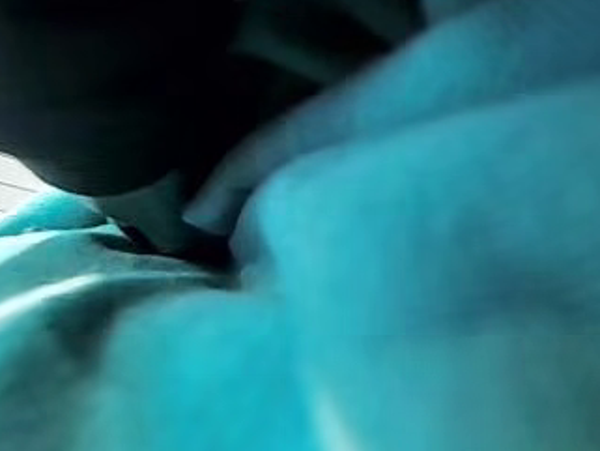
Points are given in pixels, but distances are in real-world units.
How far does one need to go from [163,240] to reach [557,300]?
0.062 meters

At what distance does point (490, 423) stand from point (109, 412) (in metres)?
0.039

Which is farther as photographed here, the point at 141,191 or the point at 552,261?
the point at 141,191

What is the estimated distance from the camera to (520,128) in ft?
0.190

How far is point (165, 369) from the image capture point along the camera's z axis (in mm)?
67

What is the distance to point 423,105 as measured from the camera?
0.229 ft

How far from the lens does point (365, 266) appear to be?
61 mm

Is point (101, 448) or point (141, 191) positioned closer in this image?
point (101, 448)

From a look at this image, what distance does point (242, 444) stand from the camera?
2.34 inches

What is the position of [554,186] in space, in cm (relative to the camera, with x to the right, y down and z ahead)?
(2.4, -0.4, 5.4)

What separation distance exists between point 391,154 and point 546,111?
0.018 meters

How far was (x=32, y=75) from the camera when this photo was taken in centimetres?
7.7

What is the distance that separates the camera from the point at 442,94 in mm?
68

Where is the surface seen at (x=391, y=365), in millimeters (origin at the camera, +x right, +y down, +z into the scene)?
(9, 13, 56)

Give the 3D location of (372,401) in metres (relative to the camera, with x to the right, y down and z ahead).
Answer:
(0.007, 0.016, 0.055)

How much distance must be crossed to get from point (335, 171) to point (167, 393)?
31 mm

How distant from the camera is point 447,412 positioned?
2.08 inches

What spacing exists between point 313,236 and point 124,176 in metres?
0.031

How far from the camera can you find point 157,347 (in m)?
0.070
